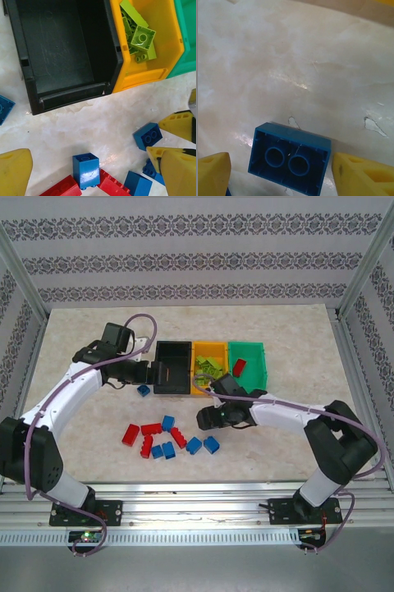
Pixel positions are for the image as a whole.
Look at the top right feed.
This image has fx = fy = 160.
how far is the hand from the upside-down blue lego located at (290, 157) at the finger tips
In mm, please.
I'd put it at 9 millimetres.
